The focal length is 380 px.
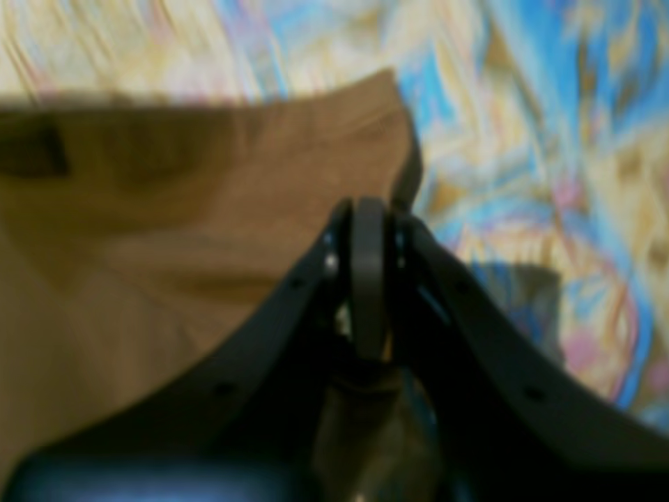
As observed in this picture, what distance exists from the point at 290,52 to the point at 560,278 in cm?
13.2

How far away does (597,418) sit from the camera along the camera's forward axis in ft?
0.157

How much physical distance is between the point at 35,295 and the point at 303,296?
0.387 ft

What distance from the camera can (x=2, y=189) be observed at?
0.483ft

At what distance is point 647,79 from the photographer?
0.129m

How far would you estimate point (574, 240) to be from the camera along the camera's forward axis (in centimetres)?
13.3

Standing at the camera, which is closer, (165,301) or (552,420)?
(552,420)

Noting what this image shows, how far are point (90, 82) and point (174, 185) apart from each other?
2.23 inches

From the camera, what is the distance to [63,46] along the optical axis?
158 mm

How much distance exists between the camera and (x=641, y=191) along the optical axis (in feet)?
0.425

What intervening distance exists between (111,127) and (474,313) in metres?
0.139

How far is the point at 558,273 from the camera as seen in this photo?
0.134 metres

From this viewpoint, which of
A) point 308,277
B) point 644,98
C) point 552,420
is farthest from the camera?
point 644,98

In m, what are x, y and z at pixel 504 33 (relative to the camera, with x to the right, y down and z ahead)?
(0.064, -0.082, 0.136)

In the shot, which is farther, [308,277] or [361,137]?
[361,137]

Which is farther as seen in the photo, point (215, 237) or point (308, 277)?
point (215, 237)

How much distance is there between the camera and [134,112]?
0.478 feet

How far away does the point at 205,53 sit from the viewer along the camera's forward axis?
151 millimetres

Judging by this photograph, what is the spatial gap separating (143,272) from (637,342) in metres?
0.182

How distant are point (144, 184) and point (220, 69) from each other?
5.2cm

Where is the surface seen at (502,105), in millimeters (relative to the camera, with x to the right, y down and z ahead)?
(63, -54, 136)

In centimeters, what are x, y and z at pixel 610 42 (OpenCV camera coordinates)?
(10.3, -7.8, 13.1)

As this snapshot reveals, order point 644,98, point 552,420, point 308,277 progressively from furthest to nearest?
point 644,98 → point 308,277 → point 552,420
